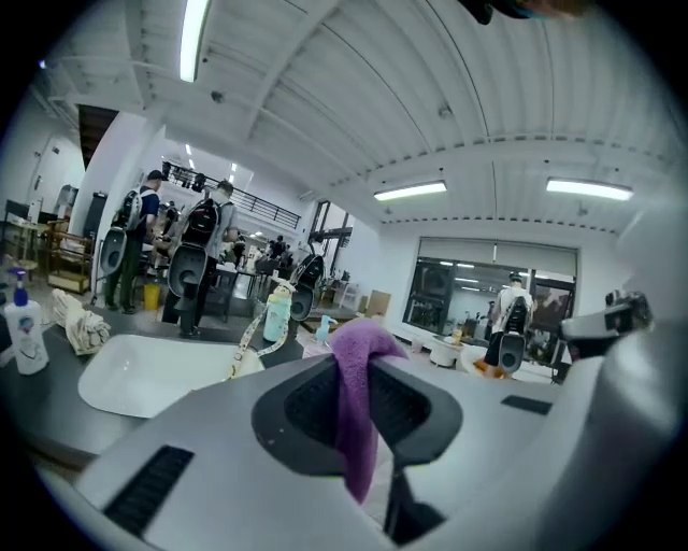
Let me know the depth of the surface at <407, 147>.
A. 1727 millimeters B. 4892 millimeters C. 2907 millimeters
A.

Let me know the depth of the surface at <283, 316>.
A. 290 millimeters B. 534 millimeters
B.

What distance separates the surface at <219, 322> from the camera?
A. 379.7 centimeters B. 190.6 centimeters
B.

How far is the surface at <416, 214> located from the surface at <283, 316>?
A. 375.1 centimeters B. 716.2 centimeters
A.

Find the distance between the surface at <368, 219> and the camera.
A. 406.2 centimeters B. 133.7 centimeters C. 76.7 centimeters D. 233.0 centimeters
A.

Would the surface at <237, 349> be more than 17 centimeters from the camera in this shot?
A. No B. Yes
B.

